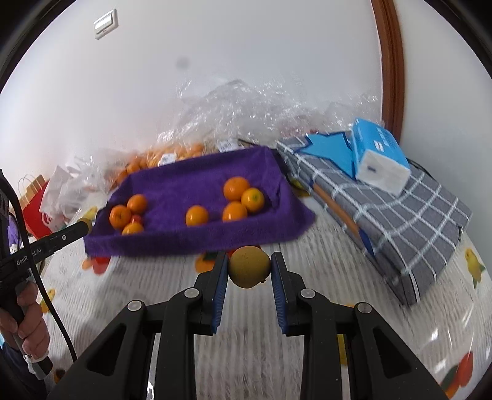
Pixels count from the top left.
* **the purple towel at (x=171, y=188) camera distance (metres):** 0.362
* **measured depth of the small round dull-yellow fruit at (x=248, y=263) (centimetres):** 10.6
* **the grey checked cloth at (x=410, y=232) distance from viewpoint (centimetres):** 17.3
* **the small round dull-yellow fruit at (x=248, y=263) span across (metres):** 0.025
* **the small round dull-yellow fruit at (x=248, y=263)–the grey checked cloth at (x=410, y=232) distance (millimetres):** 214
